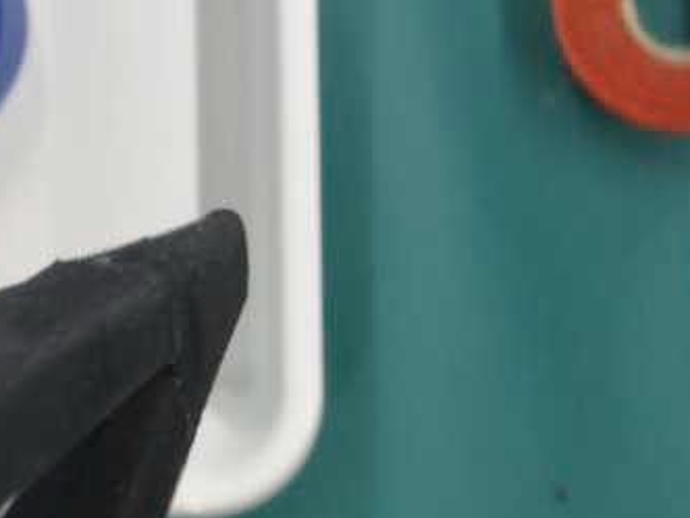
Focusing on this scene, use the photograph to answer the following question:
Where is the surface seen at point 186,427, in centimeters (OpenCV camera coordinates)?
(-1.7, 1.9, 14.9)

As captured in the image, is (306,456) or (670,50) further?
(306,456)

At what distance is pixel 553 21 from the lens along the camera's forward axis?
1.229 ft

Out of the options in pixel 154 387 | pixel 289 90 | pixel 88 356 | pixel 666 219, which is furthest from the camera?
pixel 666 219

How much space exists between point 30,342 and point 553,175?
0.909ft

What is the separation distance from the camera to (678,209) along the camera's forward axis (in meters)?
0.373

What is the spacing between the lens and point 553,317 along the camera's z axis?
1.240ft

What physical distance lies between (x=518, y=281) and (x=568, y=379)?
1.24 inches

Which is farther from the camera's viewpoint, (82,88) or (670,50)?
(82,88)

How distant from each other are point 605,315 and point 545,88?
0.067m

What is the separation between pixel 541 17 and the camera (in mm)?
375

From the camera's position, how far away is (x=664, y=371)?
37.5 centimetres

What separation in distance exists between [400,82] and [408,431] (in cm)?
10.1

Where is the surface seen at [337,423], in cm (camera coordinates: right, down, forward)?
(-0.2, 4.7, 38.6)

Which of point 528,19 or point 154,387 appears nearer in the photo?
point 154,387

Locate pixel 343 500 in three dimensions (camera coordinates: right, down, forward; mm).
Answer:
(0, 69, 386)

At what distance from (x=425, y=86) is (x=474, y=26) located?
23mm

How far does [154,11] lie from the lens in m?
0.389

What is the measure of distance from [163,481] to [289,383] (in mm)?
205

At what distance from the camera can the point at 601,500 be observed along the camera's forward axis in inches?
14.88

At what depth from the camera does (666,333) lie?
37.4 cm

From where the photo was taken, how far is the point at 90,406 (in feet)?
0.398

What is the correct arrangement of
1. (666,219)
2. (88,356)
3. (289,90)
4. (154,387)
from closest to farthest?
(88,356), (154,387), (289,90), (666,219)
